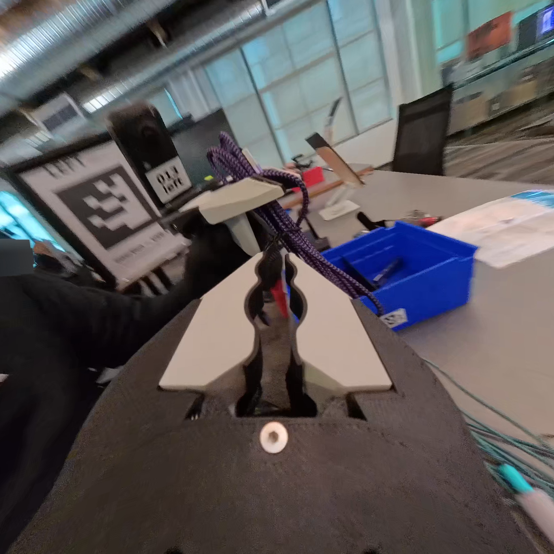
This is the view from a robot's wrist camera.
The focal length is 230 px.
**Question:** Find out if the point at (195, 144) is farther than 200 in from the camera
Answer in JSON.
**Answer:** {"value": false}

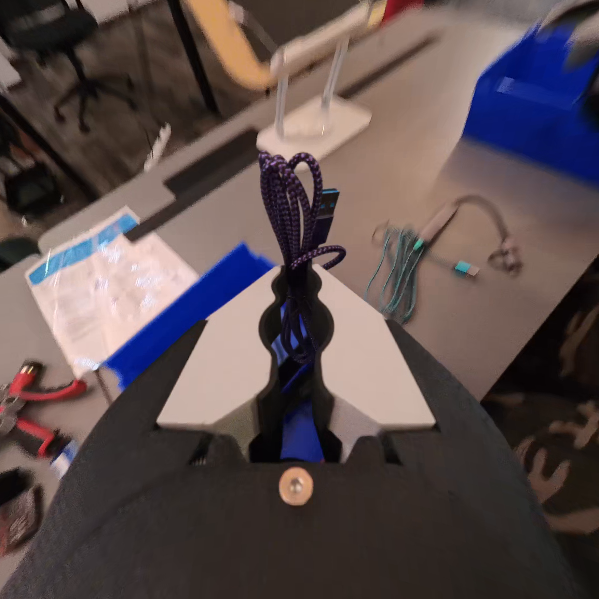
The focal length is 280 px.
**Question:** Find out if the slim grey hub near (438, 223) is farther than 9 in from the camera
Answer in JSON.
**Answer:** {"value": true}

